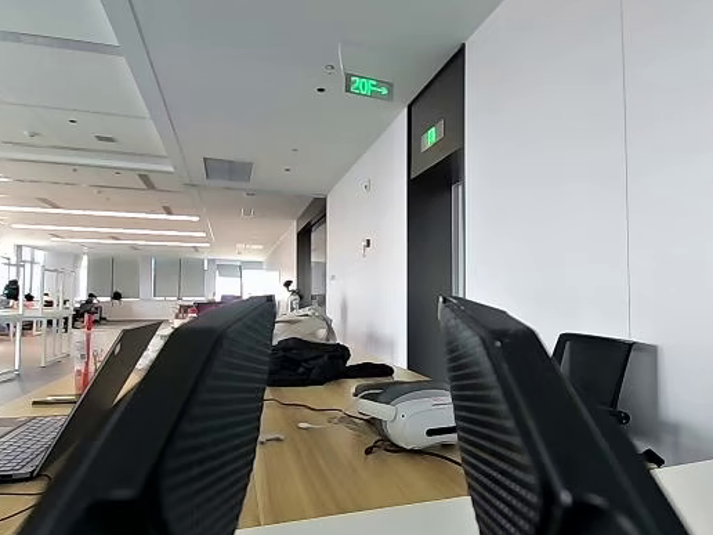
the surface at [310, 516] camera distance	19.9 in
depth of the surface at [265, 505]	21.1 in
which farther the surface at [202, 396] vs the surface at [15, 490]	the surface at [15, 490]
